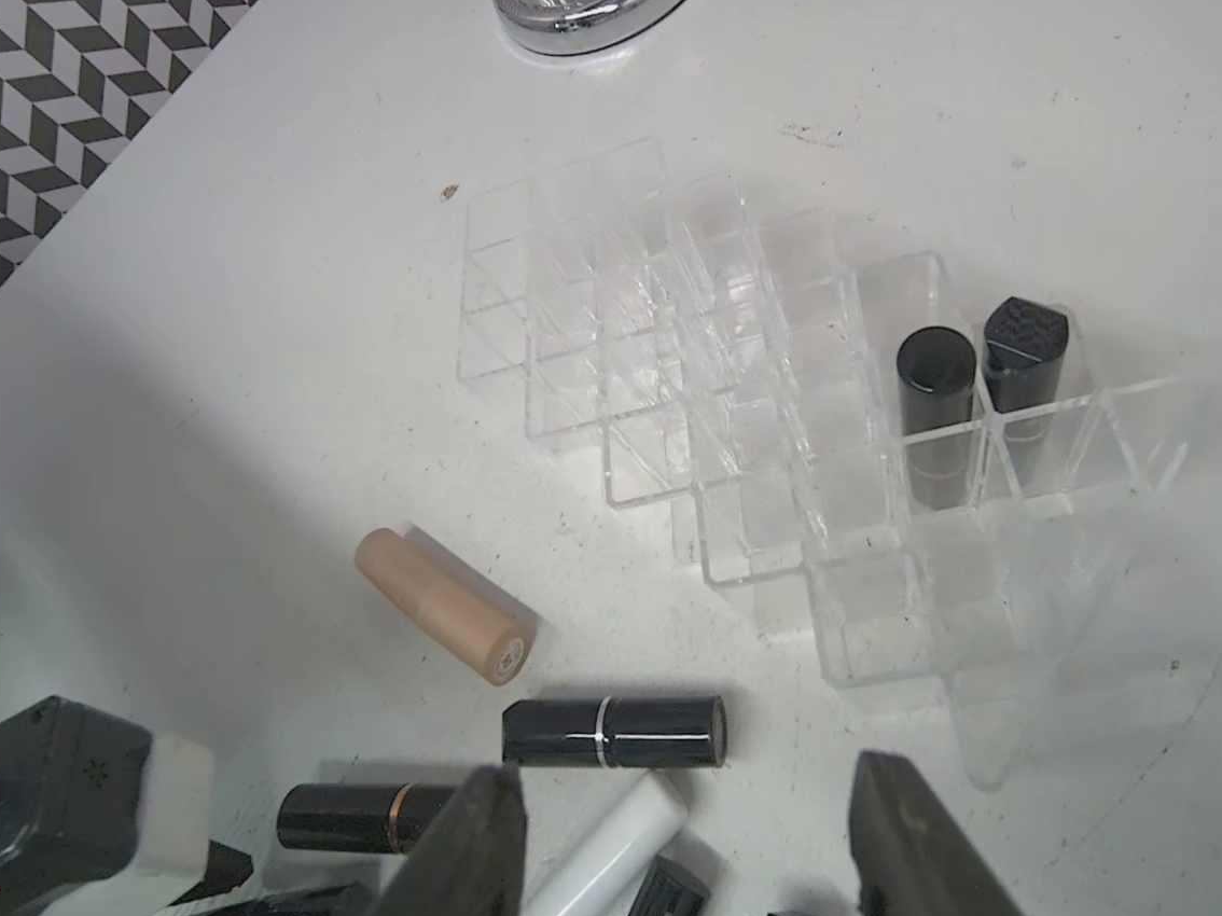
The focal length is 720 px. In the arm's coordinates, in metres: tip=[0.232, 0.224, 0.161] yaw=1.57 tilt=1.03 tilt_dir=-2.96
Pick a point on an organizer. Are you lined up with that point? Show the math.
Organizer: pixel (675, 369)
Spot straight below the gripper: (810, 819)
Error right in the image ≈ -0.038 m
Error up in the image ≈ 0.154 m
Image right, in the arm's axes = (cos(yaw), sin(yaw)) = (cos(1.57), sin(1.57)) = (0.001, 1.000)
Image up, in the arm's axes = (-sin(yaw), cos(yaw)) = (-1.000, 0.001)
Move = error right × image right + error up × image up = -0.038 × (0.001, 1.000) + 0.154 × (-1.000, 0.001) = (-0.154, -0.038) m
Goal = tip + move = (0.232, 0.224) + (-0.154, -0.038) = (0.078, 0.186) m
Distance to move = √((-0.154)² + (-0.038)²) = 0.159 m
Lined up (within 0.02 m)? 0.159 ≥ 0.02, so no
